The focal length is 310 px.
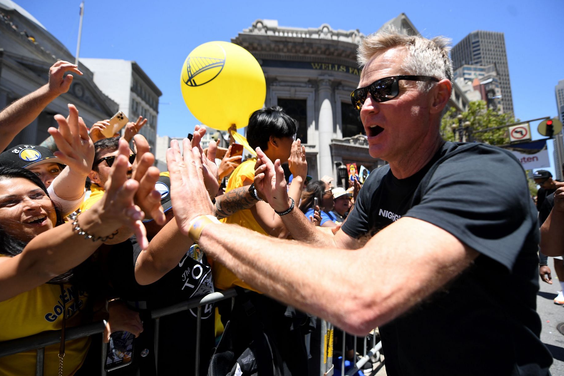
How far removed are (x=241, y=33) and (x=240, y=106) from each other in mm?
20304

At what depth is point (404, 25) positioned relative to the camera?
27.8 meters

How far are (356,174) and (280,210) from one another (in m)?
3.61

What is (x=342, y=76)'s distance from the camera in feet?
74.0

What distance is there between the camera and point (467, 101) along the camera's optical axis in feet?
172

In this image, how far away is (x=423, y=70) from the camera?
1568mm

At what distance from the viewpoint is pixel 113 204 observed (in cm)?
104

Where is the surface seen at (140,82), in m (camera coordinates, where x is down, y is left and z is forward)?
(-17.04, 22.81, 50.10)

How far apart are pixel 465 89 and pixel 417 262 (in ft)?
252

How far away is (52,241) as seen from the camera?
118 cm

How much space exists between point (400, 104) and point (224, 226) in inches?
41.5

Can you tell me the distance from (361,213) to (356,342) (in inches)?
123

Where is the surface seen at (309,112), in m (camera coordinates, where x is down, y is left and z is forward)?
(-5.37, -1.94, 21.85)

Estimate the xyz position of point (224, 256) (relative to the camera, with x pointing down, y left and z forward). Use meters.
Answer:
(0.27, 0.22, 1.20)

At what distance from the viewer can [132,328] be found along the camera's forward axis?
1.87 m

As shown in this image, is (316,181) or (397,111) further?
(316,181)

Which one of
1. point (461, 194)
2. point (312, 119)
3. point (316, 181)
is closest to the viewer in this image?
point (461, 194)

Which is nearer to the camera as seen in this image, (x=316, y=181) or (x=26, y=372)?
(x=26, y=372)

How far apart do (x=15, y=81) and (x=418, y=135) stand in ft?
97.8

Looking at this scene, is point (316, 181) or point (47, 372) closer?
point (47, 372)

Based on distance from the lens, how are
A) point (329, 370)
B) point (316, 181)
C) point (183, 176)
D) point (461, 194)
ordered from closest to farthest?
point (461, 194)
point (183, 176)
point (329, 370)
point (316, 181)

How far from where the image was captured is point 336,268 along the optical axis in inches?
40.1

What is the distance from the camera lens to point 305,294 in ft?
3.37
